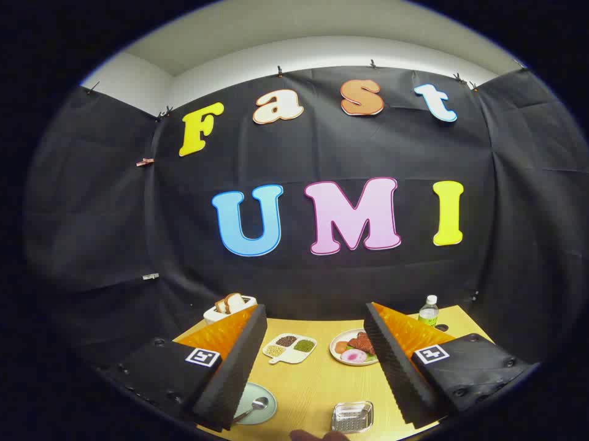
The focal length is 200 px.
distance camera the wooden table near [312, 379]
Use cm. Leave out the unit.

37.3

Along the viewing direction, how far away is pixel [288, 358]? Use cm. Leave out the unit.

48.0

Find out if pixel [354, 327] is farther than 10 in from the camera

Yes

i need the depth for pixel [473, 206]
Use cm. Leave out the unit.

61.2

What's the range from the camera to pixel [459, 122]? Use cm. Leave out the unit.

60.9

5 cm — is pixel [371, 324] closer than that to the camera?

No

